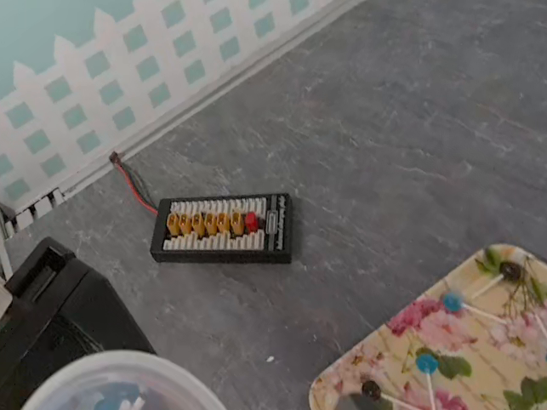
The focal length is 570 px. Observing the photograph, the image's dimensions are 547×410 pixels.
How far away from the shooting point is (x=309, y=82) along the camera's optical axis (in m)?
0.84

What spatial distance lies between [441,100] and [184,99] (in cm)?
32.1

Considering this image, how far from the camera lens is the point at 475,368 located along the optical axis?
56.1 centimetres

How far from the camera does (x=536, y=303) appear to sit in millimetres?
597

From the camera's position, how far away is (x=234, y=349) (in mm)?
588

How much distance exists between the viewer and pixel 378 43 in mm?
886

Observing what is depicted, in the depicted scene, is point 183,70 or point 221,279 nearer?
point 221,279

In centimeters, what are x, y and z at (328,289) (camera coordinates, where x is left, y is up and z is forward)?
(-4.5, -7.5, 63.1)

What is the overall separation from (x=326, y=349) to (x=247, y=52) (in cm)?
37.7

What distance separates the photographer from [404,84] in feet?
2.73

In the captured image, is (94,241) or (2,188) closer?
(94,241)

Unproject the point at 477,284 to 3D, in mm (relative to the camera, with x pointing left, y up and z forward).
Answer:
(-170, -61, 611)

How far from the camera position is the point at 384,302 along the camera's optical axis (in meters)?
0.62

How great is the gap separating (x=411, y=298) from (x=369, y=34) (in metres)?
0.41

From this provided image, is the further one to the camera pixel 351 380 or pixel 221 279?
pixel 221 279

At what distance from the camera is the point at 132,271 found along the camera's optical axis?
2.095 ft

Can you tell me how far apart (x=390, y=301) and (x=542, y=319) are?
0.12 m
